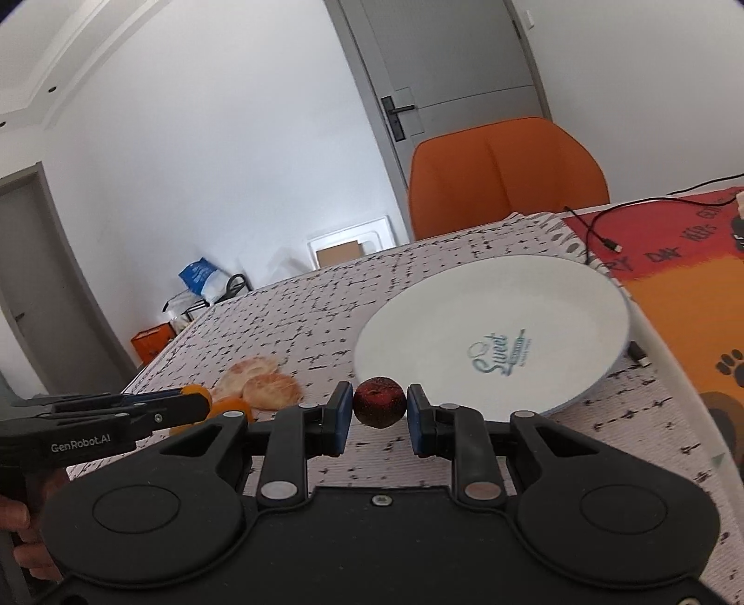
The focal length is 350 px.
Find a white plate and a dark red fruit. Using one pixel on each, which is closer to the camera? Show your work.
White plate: pixel (500, 337), depth ≈ 27.4 cm
Dark red fruit: pixel (378, 398), depth ≈ 12.7 cm
Comparison: 12.7 < 27.4
Closer: dark red fruit
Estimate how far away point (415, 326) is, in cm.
30.5
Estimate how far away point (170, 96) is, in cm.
152.1
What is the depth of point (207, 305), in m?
1.985
